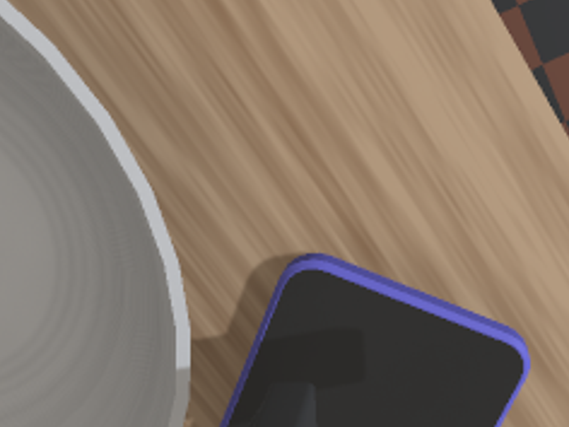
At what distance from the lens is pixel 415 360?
0.616 feet

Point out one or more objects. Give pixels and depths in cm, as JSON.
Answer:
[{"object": "phone", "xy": [377, 423], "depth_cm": 19.6}]

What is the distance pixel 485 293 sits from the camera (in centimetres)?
18.6

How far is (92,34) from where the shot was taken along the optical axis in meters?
0.19

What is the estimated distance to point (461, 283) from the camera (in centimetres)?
18.7

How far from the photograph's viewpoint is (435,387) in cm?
18.9
